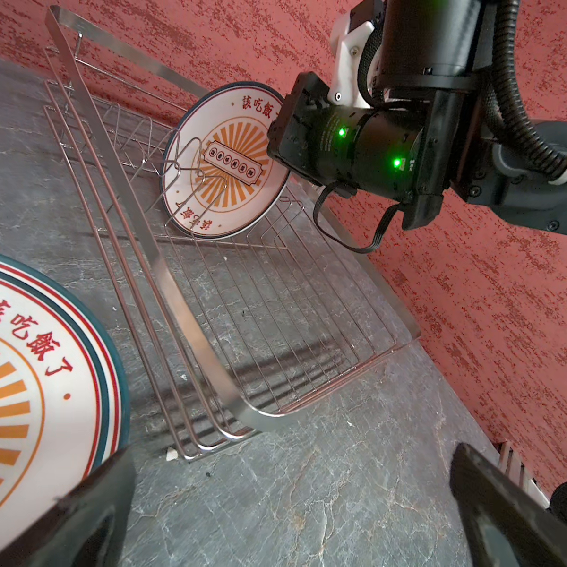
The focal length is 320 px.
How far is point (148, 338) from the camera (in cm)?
27.4
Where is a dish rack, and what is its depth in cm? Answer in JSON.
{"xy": [257, 323], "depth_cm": 37.6}
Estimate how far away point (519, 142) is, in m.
0.174
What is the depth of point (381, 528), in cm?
31.2
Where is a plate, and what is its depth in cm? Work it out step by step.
Pixel: (222, 187)
Edges: (217, 89), (230, 235)
Size in the image = √((230 - 217)² + (235 - 89)²) = 147 px
Physical size ≈ 16.7 cm
Distance from the camera = focal length × physical size / size in the image = 320 × 16.7 / 147 = 36.4 cm
